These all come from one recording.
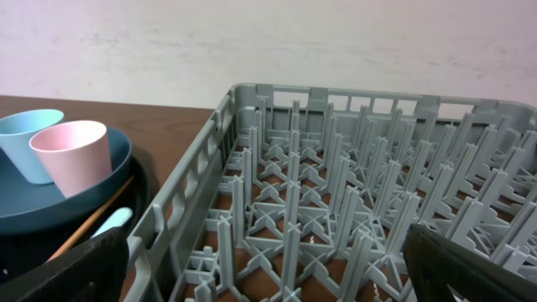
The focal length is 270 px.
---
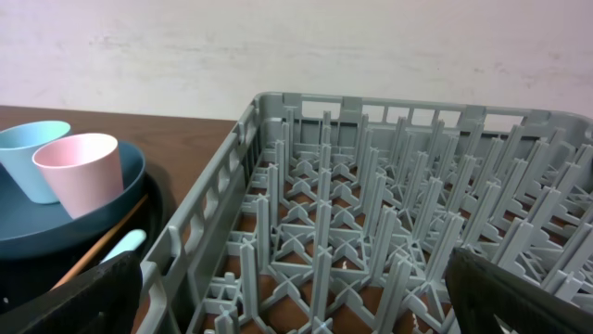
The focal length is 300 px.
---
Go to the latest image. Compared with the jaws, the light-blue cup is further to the left in the image.
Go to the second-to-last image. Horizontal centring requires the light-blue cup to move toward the right.
